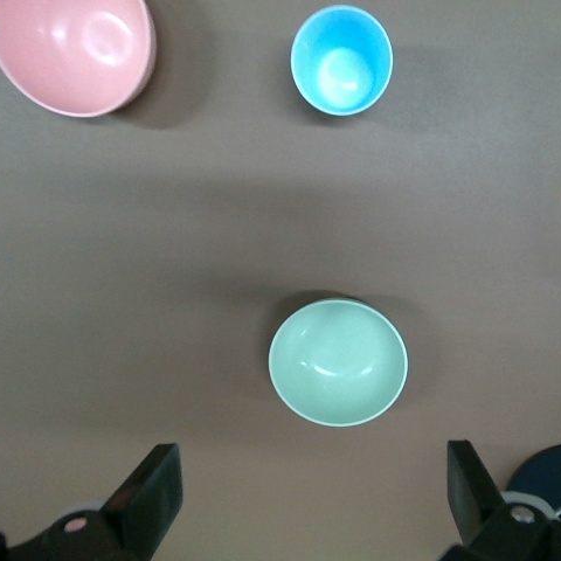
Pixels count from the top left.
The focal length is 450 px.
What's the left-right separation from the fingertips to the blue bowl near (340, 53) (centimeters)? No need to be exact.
Best guess: 1 cm right.

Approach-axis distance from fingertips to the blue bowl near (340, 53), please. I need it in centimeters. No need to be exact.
The blue bowl near (340, 53): 27 cm.

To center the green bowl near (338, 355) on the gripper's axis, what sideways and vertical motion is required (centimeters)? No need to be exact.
Move the gripper 1 cm right and 6 cm down.

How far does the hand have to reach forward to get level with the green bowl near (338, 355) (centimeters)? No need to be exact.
Roughly 32 cm ahead of the tips.

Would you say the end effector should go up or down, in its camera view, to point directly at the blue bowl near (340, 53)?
Up from the camera's view.

